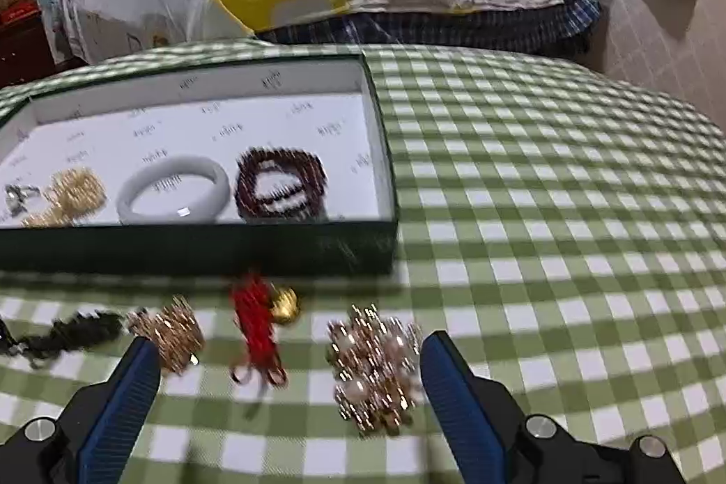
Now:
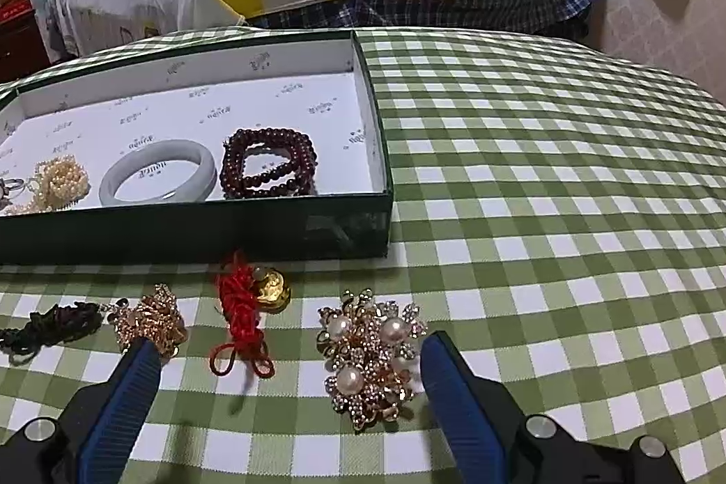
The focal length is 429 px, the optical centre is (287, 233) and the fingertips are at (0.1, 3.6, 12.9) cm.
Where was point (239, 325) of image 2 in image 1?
[254, 337]
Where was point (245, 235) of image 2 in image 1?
[258, 251]
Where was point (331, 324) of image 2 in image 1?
[340, 337]
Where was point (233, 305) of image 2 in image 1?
[248, 318]
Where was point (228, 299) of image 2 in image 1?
[244, 313]
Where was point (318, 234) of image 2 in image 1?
[326, 252]
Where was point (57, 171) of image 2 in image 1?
[74, 182]
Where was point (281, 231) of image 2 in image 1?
[292, 249]
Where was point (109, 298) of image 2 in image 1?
[128, 307]
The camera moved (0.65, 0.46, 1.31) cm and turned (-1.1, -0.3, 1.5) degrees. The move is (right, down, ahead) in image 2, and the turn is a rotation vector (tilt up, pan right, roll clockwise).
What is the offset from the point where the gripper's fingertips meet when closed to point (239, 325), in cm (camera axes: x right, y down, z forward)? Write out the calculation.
Match in image 1: (254, 337)
Lens distortion: small
Without the rotation = (254, 337) rotated by (1.1, 0.3, -1.5) degrees = (259, 329)
Shift in x = 259 - 239 = 20 px
Pixels from centre = 259 - 287 = -28 px
Depth = (focal length * move right - pixels from centre * move ahead) / shift = (429 * 0.65 - (-28) * 1.31) / 20 = (278.85 - (-36.68)) / 20 = 315.53 / 20 = 15.8 cm
Right of the camera = (x - centre x) * depth / focal length = (239 - 287) * 15.8 / 429 = -1.8 cm
Down from the camera = (y - centre y) * depth / focal length = (325 - 233) * 15.8 / 429 = 3.4 cm
Offset = (right, down, depth) - fingertips = (-1.8, 3.4, 15.8) - (0.1, 3.6, 12.9) = (-1.9, -0.2, 2.9) cm
Between the fingers? no
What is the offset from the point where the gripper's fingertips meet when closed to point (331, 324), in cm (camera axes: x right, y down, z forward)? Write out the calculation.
Match in image 1: (340, 337)
Lens distortion: small
Without the rotation = (340, 337) rotated by (1.1, 0.3, -1.5) degrees = (345, 327)
Shift in x = 345 - 331 = 14 px
Pixels from centre = 345 - 287 = 58 px
Depth = (focal length * move right - pixels from centre * move ahead) / shift = (429 * 0.65 - 58 * 1.31) / 14 = (278.85 - 75.98) / 14 = 202.87 / 14 = 14.5 cm
Right of the camera = (x - centre x) * depth / focal length = (331 - 287) * 14.5 / 429 = 1.5 cm
Down from the camera = (y - centre y) * depth / focal length = (324 - 233) * 14.5 / 429 = 3.1 cm
Offset = (right, down, depth) - fingertips = (1.5, 3.1, 14.5) - (0.1, 3.6, 12.9) = (1.4, -0.5, 1.6) cm
Between the fingers? no
